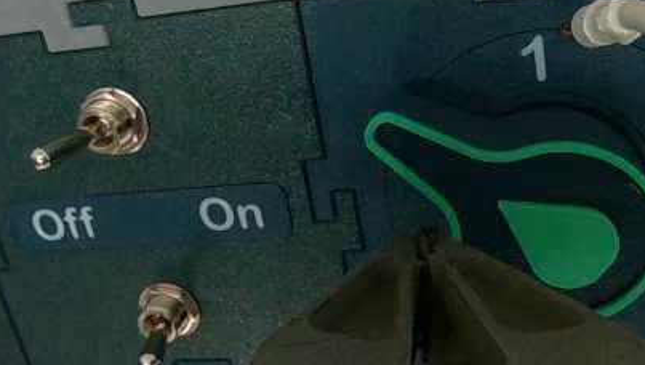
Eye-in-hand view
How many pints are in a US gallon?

There are eight pints in a US gallon.

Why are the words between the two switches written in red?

The words between the two switches are not red; they are written in a whitish or light grey colour.

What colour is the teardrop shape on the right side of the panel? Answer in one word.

Green

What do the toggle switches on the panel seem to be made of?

The toggle switches seem to be made of shiny metal.

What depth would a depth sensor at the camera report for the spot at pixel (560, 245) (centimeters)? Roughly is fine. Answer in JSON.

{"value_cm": 13}

